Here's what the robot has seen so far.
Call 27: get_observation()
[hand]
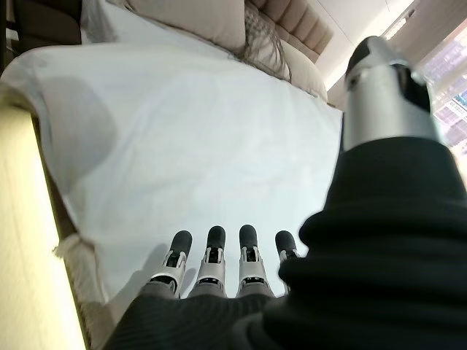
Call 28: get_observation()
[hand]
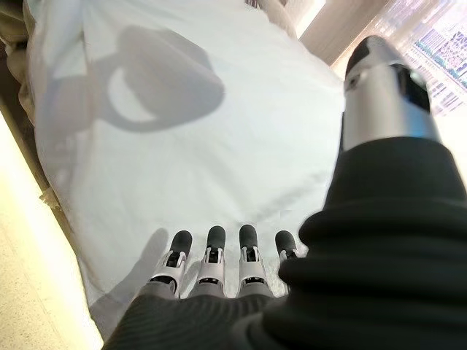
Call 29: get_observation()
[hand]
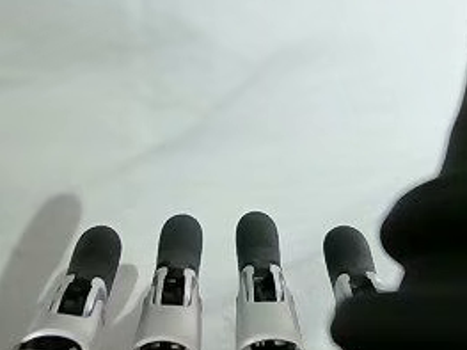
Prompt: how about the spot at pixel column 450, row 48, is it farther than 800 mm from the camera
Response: nope

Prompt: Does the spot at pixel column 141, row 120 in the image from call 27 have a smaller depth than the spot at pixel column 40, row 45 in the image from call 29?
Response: nope

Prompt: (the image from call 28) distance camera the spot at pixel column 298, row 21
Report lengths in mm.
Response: 2441

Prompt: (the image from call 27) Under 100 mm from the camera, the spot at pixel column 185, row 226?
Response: nope

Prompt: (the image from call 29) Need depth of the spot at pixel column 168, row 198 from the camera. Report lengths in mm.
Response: 290

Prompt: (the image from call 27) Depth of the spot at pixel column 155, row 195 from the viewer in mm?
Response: 311

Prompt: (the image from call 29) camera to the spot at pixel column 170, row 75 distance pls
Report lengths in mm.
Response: 293

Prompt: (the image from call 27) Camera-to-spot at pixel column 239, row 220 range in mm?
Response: 313

